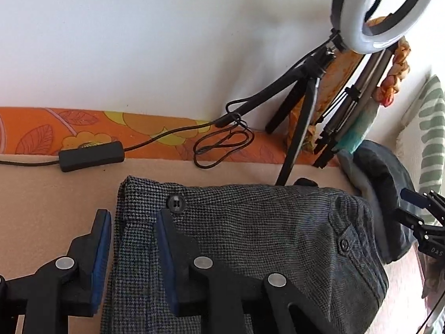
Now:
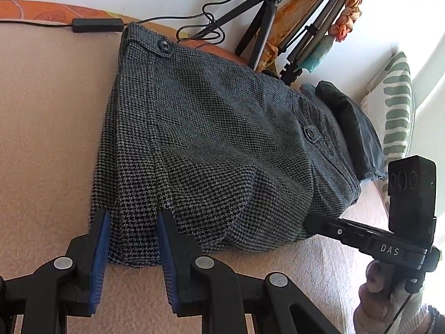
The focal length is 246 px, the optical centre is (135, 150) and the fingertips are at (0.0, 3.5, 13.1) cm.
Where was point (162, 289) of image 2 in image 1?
out of view
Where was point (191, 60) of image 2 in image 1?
[209, 215]
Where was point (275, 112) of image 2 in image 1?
[308, 240]
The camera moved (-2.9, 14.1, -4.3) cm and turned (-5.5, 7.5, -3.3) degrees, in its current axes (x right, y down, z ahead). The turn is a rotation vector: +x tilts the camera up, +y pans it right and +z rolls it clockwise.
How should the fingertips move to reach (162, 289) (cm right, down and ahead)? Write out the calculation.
Match in image 1: out of view, so can't triangulate
Estimated depth ≈ 13.5 cm
Right of the camera ≈ 1.7 cm
Down from the camera ≈ 8.7 cm
From the fingertips = (right, down, depth) - fingertips = (1.7, 8.7, 13.5) - (0.0, 3.5, 13.1) = (1.7, 5.2, 0.4) cm
Between the fingers? no
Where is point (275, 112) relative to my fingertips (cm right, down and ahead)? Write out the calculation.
Match in image 1: (308, 240)
Lens distortion: too large to triangulate
Estimated depth ≈ 28.1 cm
Right of the camera ≈ 18.2 cm
Down from the camera ≈ -5.0 cm
From the fingertips = (right, down, depth) - fingertips = (18.2, -5.0, 28.1) - (0.0, 3.5, 13.1) = (18.2, -8.5, 15.0) cm
Between the fingers? no
